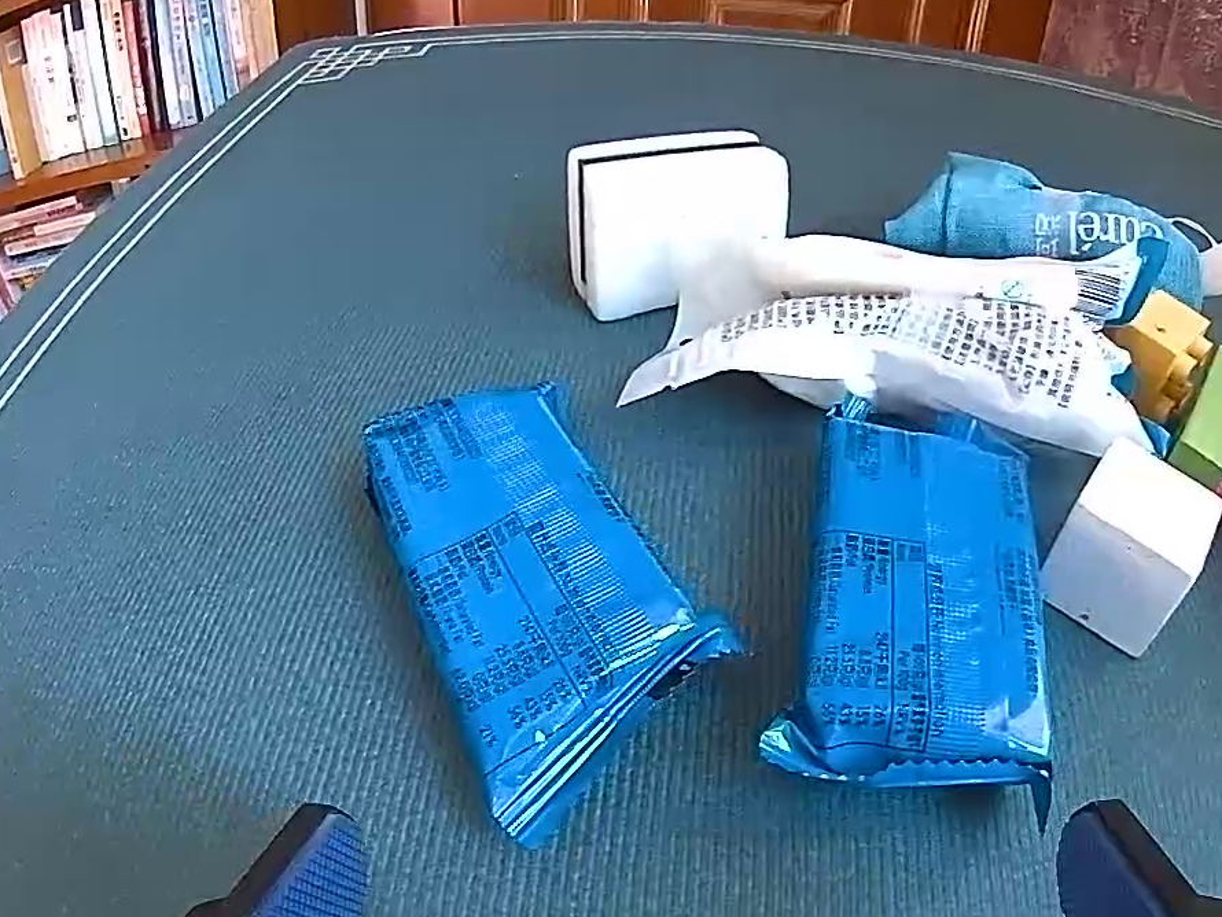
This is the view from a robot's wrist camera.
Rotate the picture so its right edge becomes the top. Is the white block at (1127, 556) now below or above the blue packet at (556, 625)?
above
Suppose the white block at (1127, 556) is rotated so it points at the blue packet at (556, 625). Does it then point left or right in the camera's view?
left
